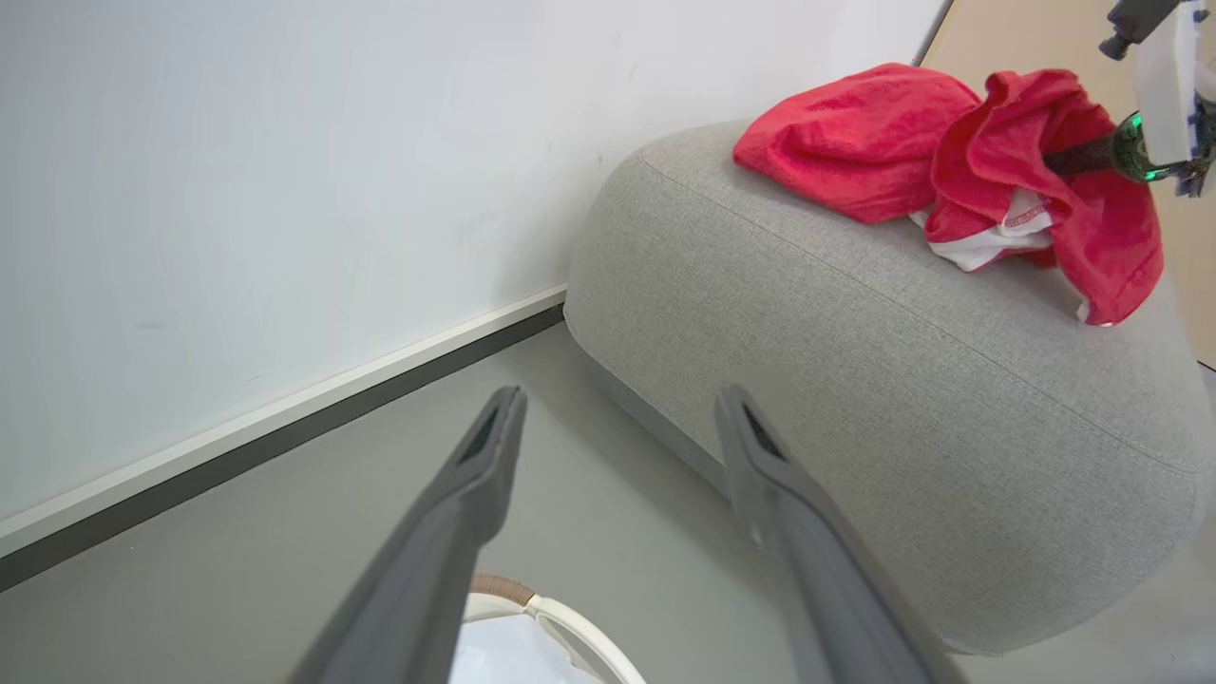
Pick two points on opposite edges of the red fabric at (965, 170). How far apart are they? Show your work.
Physical size ≈ 12.1 cm
Edge pixels: (934, 241), (1009, 72)
Size in pixels = sqrt((1009 - 934)^2 + (241 - 72)^2) = 185 px
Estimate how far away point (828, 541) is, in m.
0.07
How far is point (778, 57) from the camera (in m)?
0.76
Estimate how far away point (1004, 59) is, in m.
1.18
